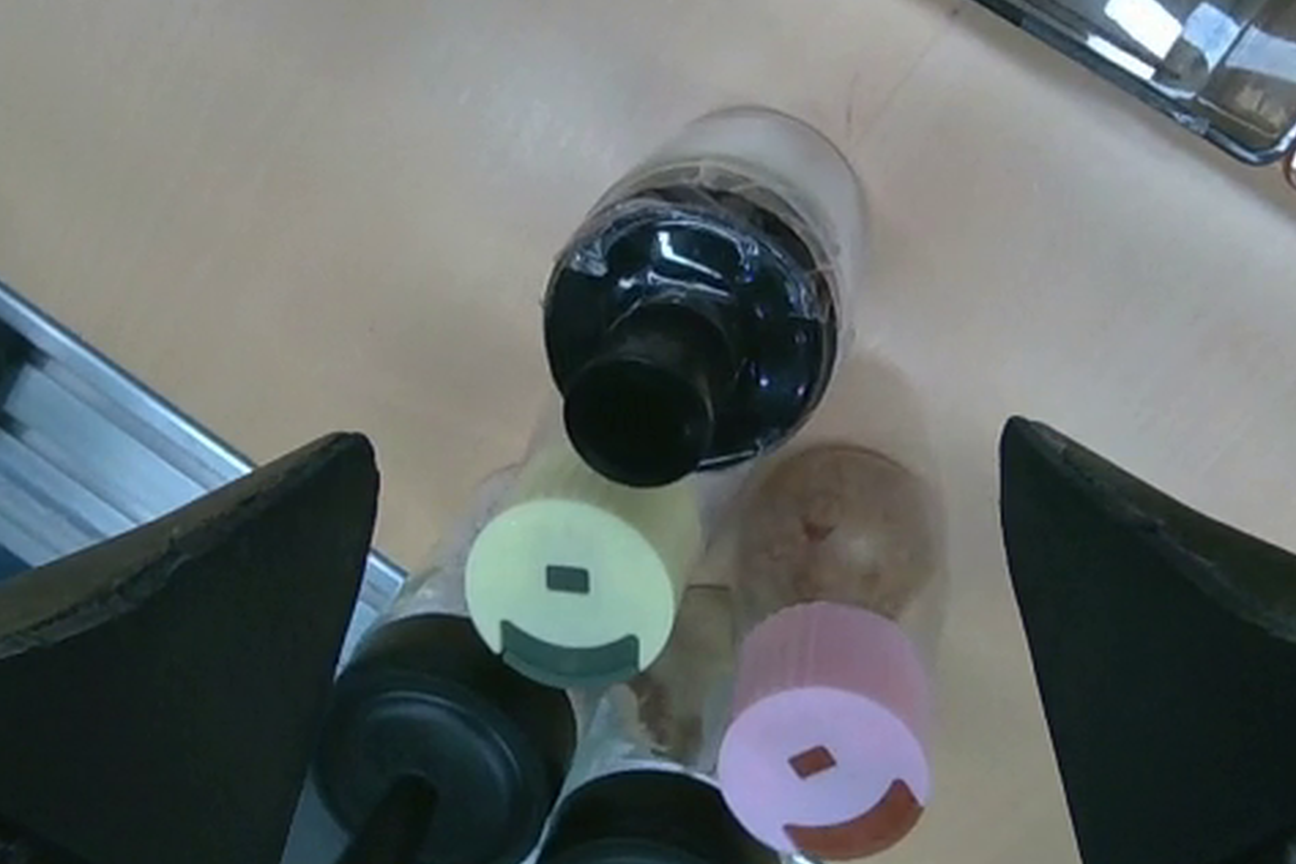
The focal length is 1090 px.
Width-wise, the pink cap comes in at 43 millimetres.
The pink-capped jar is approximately 45 millimetres in width.
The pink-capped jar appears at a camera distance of 334 millimetres.
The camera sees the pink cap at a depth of 232 millimetres.
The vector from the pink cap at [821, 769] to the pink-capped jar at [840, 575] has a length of 104 millimetres.
